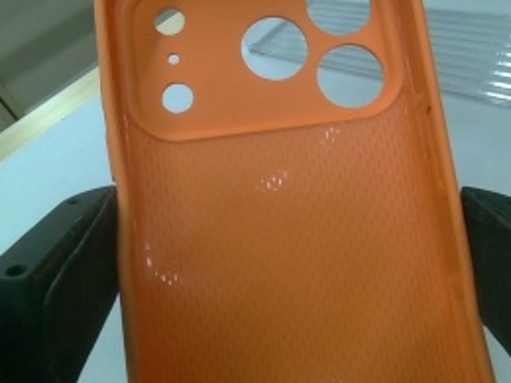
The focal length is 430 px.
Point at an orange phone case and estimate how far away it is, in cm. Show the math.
Location: (299, 307)
Opposite edges: (120, 201), (451, 170)
Apparent size = sqrt((451 - 120)**2 + (201 - 170)**2) = 332 px
True size ~ 6.8 cm
Distance = focal length * true size / apparent size = 430 * 6.8 / 332 = 8.8 cm
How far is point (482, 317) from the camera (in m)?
0.083
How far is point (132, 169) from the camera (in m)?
0.093
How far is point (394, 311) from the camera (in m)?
0.088
